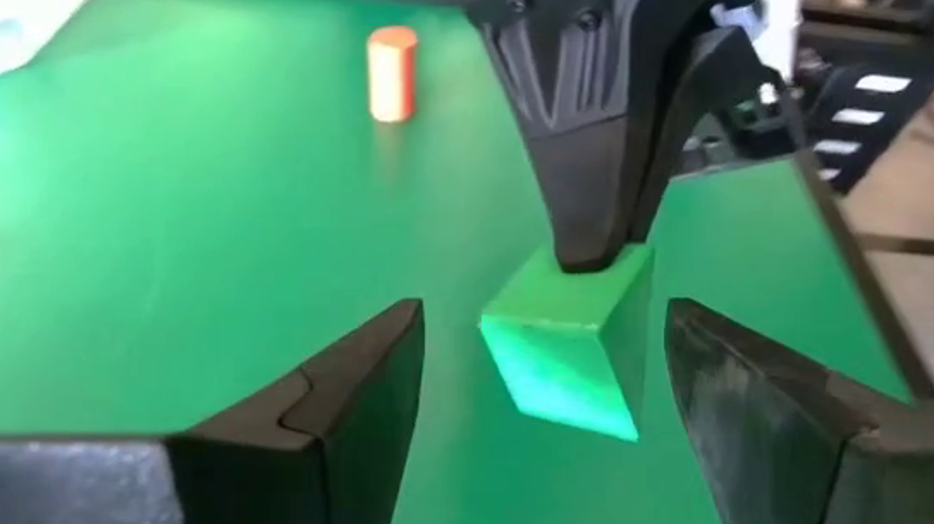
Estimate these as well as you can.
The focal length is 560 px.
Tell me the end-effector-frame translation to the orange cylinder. Left by 83 mm, up by 25 mm, forward by 300 mm.
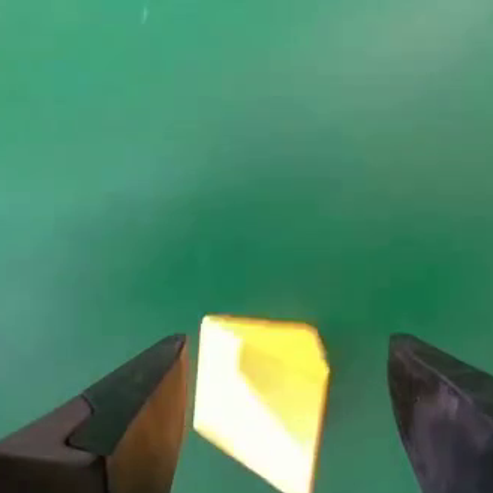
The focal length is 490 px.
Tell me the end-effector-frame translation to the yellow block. Left by 7 mm, down by 8 mm, back by 5 mm.
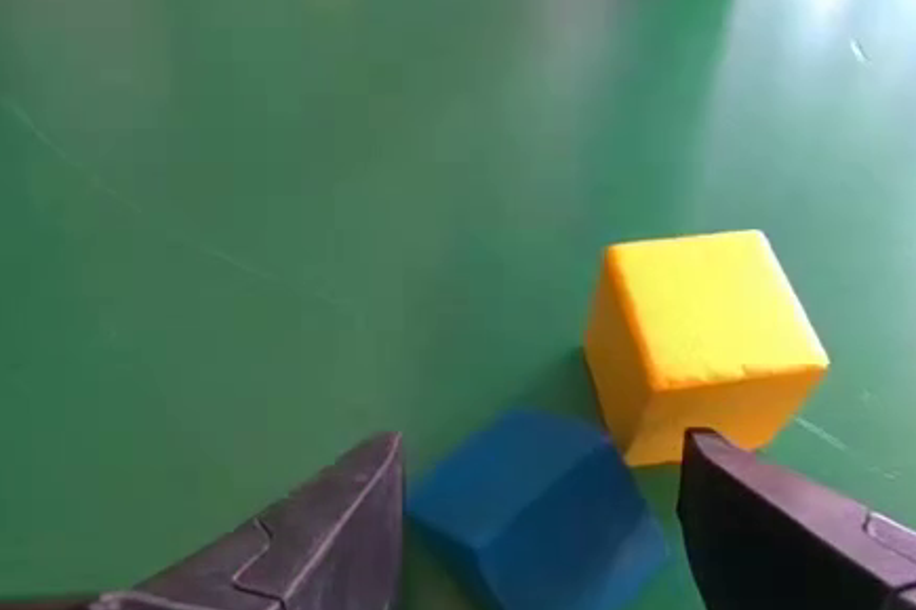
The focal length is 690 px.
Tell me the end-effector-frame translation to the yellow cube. Right by 23 mm, up by 19 mm, forward by 4 mm.
